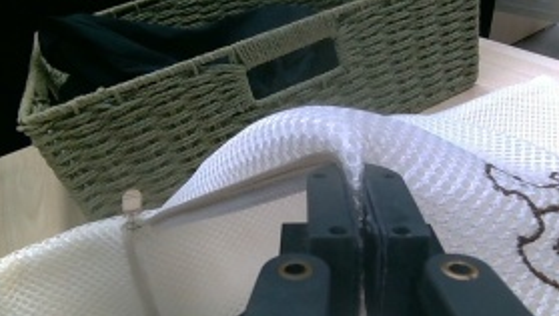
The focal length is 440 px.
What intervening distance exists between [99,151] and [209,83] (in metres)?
0.091

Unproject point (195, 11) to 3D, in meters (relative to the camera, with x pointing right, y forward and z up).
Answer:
(-0.099, 0.536, 0.176)

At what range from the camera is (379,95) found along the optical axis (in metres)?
0.382

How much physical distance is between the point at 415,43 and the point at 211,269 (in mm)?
298

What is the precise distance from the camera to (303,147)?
146 mm

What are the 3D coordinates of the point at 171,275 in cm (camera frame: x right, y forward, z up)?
(-3.8, 15.6, -4.2)

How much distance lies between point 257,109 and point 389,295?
0.924 ft

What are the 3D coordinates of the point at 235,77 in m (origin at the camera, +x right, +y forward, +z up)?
(-0.032, 0.331, 0.060)

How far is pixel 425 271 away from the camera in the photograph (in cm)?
6.9

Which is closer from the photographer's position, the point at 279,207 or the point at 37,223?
the point at 279,207

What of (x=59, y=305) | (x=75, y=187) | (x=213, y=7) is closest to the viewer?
(x=59, y=305)

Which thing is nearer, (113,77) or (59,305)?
(59,305)

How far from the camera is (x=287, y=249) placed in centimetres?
8.8

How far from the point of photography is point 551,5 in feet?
4.421

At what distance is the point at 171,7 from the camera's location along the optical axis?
52.6cm

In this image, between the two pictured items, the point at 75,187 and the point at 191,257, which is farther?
the point at 75,187

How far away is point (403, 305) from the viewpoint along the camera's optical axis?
7.6 centimetres

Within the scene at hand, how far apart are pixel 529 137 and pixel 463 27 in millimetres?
124

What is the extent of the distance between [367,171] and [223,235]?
6.7 cm

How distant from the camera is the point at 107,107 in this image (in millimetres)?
305

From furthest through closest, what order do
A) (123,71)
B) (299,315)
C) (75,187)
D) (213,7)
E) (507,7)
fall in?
(507,7), (213,7), (123,71), (75,187), (299,315)

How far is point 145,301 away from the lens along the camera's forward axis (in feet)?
0.507

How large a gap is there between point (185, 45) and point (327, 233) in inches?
14.27
